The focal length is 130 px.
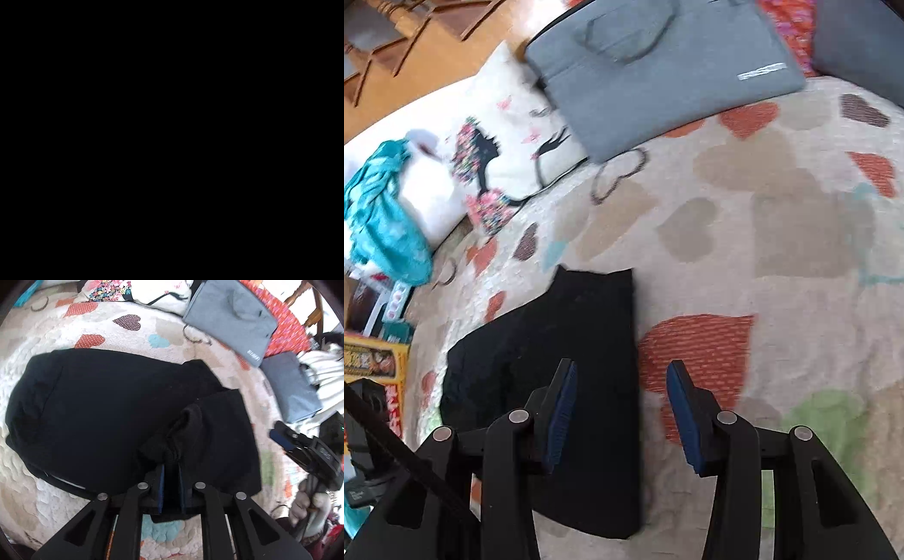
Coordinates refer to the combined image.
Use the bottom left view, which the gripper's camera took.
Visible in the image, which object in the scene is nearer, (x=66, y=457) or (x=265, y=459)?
(x=66, y=457)

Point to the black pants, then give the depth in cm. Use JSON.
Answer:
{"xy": [96, 400], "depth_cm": 12.7}

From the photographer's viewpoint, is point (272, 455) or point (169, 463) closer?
point (169, 463)

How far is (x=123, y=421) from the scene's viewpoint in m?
0.134

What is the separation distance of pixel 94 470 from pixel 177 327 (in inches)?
15.33

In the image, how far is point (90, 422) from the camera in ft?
0.385

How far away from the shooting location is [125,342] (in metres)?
0.212

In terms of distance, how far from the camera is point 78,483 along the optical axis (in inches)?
3.59

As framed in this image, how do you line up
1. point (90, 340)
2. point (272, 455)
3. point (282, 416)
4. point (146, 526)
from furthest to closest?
point (282, 416) → point (272, 455) → point (90, 340) → point (146, 526)

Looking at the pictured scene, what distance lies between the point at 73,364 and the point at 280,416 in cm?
67.7

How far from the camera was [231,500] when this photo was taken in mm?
64

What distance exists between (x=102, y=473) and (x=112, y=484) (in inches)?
0.54

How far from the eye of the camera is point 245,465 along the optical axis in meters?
0.178

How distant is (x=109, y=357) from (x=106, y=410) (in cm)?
8.2

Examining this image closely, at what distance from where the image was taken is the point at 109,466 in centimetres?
11.1

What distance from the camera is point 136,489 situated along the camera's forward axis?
2.81 inches

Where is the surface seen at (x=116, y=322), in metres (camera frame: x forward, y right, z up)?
(0.219, -0.127, 0.236)

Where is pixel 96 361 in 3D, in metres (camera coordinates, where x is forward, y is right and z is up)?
(0.138, -0.098, 0.082)
